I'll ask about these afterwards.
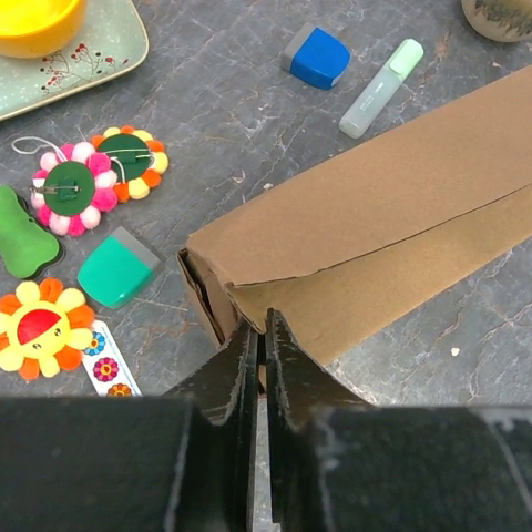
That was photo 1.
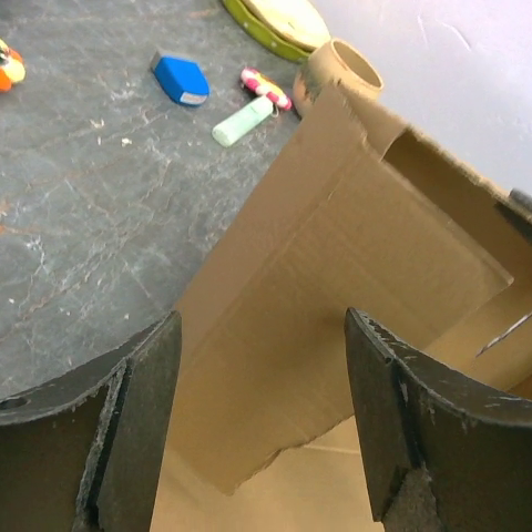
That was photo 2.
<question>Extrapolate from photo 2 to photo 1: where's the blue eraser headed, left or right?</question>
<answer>Right.</answer>
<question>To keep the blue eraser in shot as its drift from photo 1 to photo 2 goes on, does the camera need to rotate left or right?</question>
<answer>Left.</answer>
